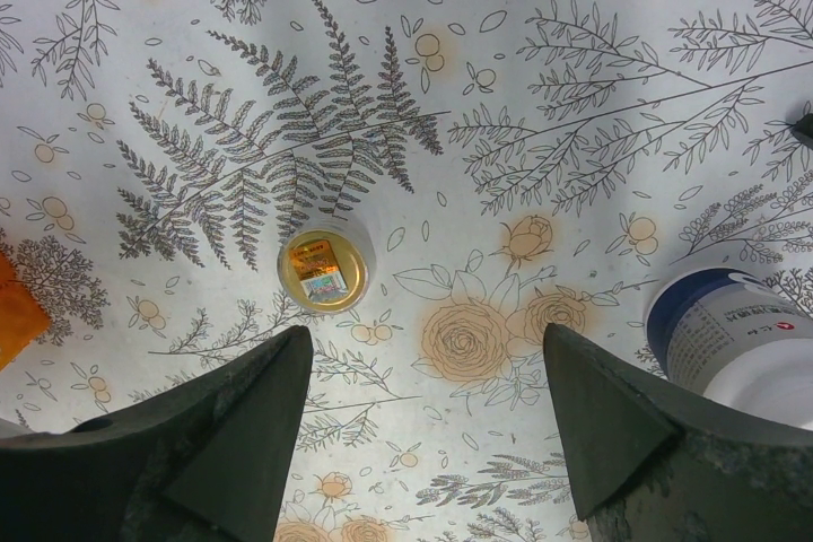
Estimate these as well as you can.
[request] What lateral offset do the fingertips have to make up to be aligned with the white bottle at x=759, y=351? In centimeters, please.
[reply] right: 9.9 centimeters
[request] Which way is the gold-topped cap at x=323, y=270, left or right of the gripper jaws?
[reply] left
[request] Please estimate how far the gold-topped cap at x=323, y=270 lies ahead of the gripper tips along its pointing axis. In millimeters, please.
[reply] about 49 millimeters
